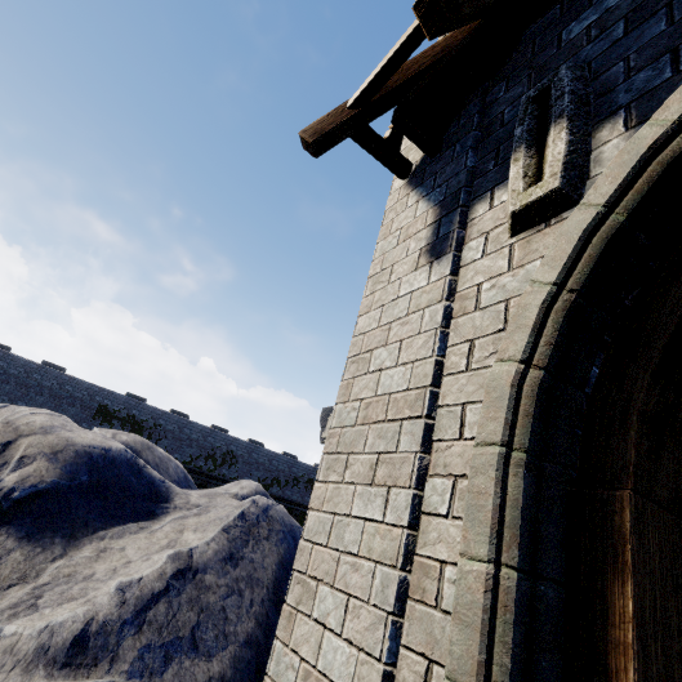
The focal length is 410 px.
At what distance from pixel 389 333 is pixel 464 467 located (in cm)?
115

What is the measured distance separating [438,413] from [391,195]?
2369 mm

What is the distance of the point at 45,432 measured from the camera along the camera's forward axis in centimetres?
356

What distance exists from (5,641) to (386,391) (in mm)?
2488

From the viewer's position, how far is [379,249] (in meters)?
3.55

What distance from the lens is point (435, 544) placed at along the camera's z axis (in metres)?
1.84

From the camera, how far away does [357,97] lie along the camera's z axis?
3.21 m

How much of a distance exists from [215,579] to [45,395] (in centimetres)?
2153

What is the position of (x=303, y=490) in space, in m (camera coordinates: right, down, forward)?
(-2.49, 9.90, 26.54)

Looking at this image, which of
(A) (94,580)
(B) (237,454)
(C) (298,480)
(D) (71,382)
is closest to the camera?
(A) (94,580)

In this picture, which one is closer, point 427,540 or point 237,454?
point 427,540

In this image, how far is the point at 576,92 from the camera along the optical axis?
2408 mm

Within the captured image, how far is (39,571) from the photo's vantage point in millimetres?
2581

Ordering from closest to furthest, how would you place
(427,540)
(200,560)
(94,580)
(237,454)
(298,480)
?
(427,540)
(94,580)
(200,560)
(237,454)
(298,480)

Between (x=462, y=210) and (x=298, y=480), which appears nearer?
(x=462, y=210)

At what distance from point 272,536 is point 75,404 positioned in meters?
20.8

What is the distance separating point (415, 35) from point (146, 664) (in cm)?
419

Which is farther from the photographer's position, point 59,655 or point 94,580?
point 94,580

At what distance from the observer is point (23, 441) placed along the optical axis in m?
3.33

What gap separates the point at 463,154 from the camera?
313 cm

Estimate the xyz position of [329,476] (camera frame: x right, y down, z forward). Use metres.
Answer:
(-0.08, 0.89, 2.64)

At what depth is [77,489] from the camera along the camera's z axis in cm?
340

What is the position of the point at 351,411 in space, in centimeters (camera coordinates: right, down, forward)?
(7, 49, 278)
